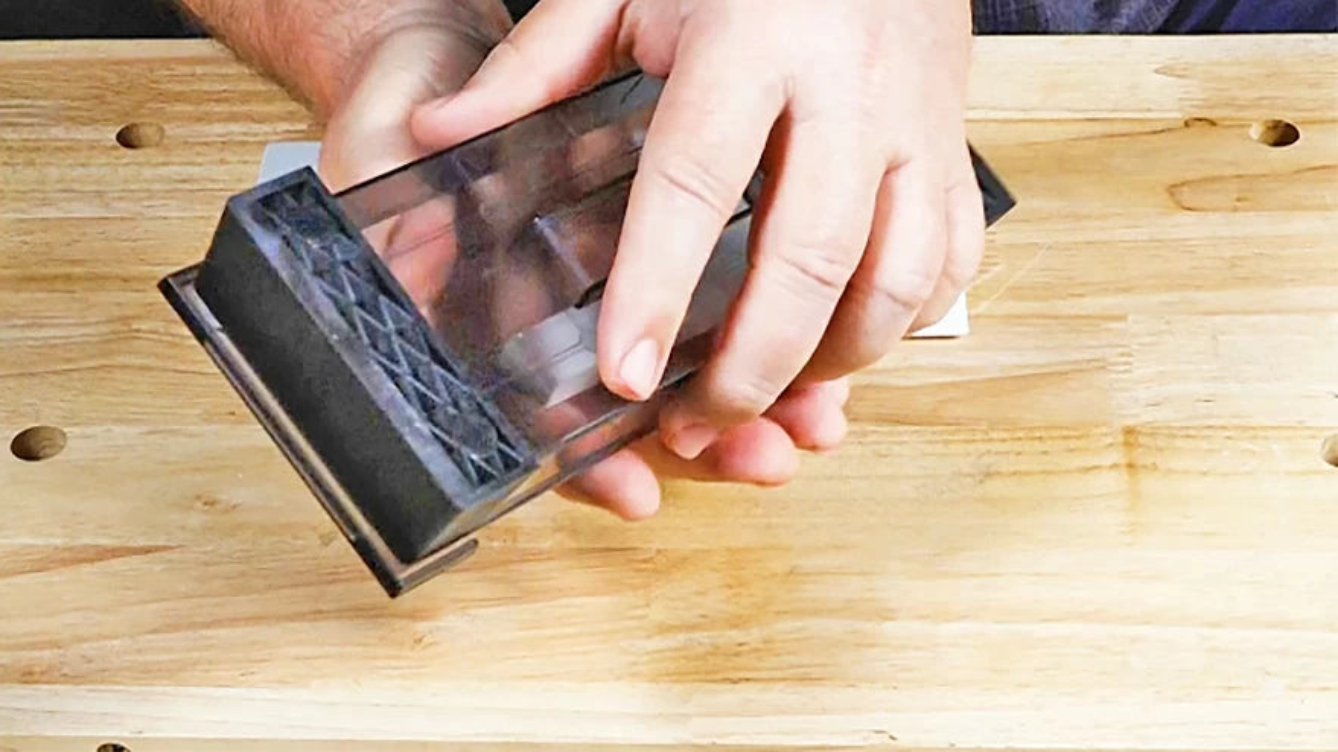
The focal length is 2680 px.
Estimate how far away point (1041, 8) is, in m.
0.906
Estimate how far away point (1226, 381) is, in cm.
74.9
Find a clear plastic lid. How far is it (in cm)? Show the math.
Pixel: (536, 264)
Endpoints: (490, 133), (606, 452)
Apparent span = sqrt((606 - 490)^2 + (452 - 133)^2) = 339 px
Real span ≈ 8.3 cm
Depth = focal length * real span / apparent span = 2680 * 8.3 / 339 = 65.6 cm
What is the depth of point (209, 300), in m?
0.614
